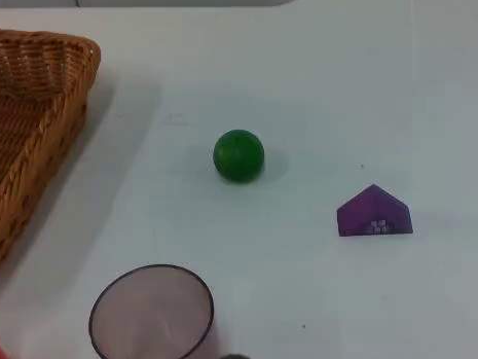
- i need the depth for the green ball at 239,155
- 523 mm or so.
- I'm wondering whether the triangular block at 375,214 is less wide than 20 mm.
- No
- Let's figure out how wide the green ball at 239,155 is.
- Something like 44 mm.
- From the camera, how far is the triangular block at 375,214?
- Roughly 476 mm.
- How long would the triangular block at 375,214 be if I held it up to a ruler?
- 58 mm end to end.
